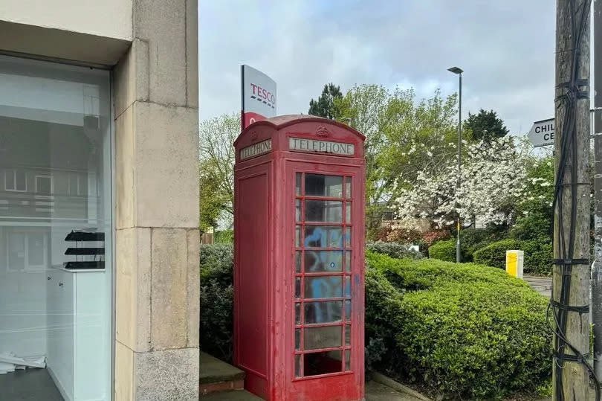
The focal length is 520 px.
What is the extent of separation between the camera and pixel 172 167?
3910mm

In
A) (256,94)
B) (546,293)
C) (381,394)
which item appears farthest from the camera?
(546,293)

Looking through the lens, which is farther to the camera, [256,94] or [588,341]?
[256,94]

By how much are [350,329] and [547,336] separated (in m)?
2.41

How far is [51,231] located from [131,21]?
195 centimetres

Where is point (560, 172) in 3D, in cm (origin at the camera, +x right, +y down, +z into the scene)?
(183, -20, 362)

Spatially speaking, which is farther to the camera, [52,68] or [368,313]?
[368,313]

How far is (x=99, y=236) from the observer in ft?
14.0

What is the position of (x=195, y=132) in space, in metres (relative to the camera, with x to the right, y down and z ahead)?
(-0.82, -0.53, 4.03)

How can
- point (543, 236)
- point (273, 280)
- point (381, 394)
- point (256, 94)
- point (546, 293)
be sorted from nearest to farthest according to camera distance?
point (273, 280) → point (381, 394) → point (256, 94) → point (546, 293) → point (543, 236)

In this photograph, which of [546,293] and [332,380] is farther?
[546,293]

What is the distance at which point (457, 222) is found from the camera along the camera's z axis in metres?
26.3

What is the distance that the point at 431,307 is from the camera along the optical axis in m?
5.76

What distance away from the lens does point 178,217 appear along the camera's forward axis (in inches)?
154

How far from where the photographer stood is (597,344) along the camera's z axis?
12.1 feet

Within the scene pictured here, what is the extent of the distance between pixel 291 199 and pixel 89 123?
181 centimetres

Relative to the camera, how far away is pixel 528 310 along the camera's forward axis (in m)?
5.93

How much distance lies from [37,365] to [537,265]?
22.9m

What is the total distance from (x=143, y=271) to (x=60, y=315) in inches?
49.1

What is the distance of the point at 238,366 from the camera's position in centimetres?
523

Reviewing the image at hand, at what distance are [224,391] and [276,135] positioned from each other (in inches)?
98.9

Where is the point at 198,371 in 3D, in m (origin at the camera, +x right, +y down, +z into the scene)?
(-0.79, 1.31, 3.96)

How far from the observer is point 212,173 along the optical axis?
29.1 metres
